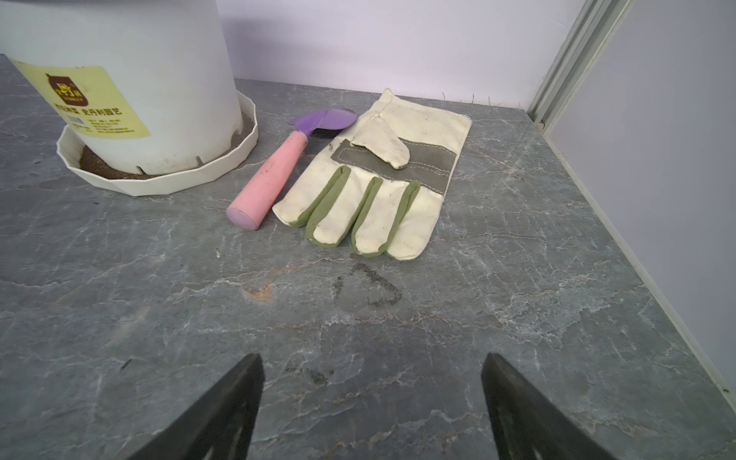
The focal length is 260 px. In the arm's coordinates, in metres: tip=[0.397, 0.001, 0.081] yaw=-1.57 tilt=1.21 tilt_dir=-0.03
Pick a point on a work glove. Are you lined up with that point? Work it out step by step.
Work glove: pixel (373, 187)
Spot straight below the gripper: (362, 408)
Gap right in the picture: about 0.006 m
Gap up in the picture: about 0.157 m
Picture right, in the arm's axes = (cos(yaw), sin(yaw)) = (cos(-1.57), sin(-1.57)) = (0.001, -1.000)
Picture up, in the arm's axes = (-sin(yaw), cos(yaw)) = (1.000, 0.001)
Move = gap right * picture right + gap up * picture up = 0.006 * (0.001, -1.000) + 0.157 * (1.000, 0.001) = (0.157, -0.006) m
Target = tip + move = (0.397, 0.001) + (0.157, -0.006) = (0.554, -0.005) m
Distance to move = sqrt(0.157^2 + (-0.006)^2) = 0.157 m
Lined up (within 0.02 m)? 0.157 >= 0.02, so no
